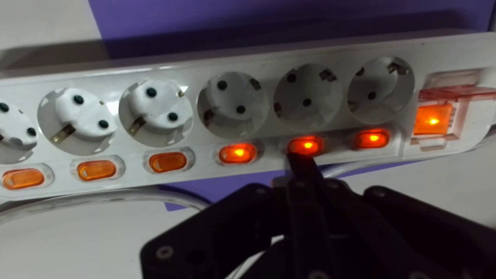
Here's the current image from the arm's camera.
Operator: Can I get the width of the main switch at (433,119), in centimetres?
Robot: 2.2 centimetres
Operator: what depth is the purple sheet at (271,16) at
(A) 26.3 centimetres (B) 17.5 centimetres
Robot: (B) 17.5 centimetres
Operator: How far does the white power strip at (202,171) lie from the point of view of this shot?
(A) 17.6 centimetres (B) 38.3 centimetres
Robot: (A) 17.6 centimetres
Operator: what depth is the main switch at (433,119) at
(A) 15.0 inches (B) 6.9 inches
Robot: (B) 6.9 inches
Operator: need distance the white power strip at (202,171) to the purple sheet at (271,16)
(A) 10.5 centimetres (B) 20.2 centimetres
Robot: (A) 10.5 centimetres
